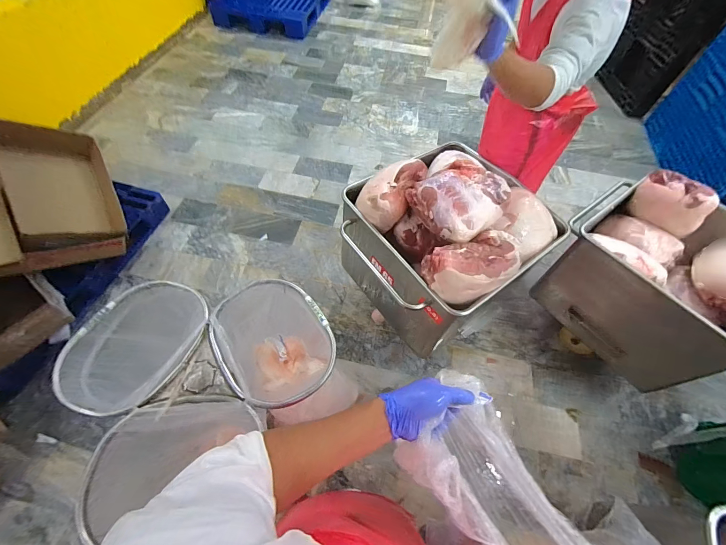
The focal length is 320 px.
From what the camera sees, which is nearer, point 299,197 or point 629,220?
point 629,220

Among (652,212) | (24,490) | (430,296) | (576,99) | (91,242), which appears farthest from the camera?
(91,242)

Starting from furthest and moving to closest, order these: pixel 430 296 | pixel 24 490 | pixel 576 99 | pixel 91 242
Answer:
pixel 91 242 > pixel 24 490 > pixel 576 99 > pixel 430 296

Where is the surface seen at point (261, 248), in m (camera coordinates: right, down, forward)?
(-0.636, -0.151, 1.984)

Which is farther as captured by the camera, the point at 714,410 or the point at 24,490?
the point at 24,490

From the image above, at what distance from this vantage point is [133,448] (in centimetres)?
77.8

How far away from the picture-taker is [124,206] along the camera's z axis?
6.658ft

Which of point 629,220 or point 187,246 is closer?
point 629,220

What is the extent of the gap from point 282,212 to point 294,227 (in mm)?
159

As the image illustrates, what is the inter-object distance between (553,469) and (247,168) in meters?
2.470

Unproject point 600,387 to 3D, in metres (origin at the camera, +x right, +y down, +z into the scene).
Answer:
(1.176, 0.571, 1.580)

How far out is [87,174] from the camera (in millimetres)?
1937

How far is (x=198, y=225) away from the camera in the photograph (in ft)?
6.730

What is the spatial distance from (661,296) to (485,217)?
0.730 metres

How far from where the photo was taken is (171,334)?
105.5cm

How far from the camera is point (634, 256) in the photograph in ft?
3.977

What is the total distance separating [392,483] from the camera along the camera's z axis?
1.342 metres

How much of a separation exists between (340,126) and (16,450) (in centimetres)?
287.7

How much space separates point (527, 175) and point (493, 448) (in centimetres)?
127.4

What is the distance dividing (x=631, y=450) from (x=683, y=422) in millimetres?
349

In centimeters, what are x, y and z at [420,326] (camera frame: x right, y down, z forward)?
(23.3, 21.7, 129.1)

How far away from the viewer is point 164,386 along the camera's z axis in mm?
786

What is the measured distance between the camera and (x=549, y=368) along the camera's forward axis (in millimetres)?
1632
